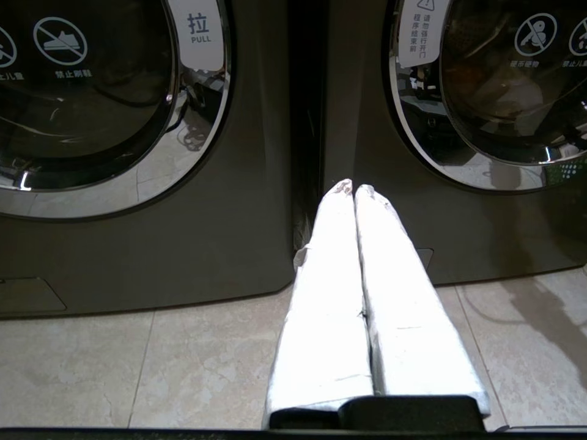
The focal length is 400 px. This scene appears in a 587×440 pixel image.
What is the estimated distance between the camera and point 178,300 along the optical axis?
85.3 centimetres

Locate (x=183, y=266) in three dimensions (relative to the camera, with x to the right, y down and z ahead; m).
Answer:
(-0.211, 0.089, 0.783)

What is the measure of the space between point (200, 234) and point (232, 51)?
33.4 cm

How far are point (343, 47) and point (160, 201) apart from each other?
368mm

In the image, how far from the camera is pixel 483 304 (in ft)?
2.858

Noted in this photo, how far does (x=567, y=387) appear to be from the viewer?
733mm

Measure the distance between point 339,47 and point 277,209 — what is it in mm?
301

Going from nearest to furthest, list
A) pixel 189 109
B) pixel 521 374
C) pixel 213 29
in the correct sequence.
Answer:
pixel 213 29, pixel 189 109, pixel 521 374

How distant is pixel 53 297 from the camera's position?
0.807 m

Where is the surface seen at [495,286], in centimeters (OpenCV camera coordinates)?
(46.6, 15.4, 90.1)

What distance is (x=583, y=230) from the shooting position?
2.670 feet

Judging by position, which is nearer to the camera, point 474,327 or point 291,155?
point 291,155

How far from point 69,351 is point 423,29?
86.0 cm

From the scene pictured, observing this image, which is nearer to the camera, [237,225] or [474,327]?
[237,225]

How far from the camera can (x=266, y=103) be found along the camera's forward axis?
22.77 inches

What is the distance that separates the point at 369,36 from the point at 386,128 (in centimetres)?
14.0

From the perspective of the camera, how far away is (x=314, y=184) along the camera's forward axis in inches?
29.39

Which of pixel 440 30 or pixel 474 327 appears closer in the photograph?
pixel 440 30

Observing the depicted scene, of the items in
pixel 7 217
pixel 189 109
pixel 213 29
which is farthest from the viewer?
pixel 7 217

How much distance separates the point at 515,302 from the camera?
34.28 inches

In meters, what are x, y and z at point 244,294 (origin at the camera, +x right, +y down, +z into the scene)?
(-0.105, 0.161, 0.873)

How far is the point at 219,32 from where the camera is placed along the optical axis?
0.493 m

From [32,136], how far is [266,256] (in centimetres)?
42.8
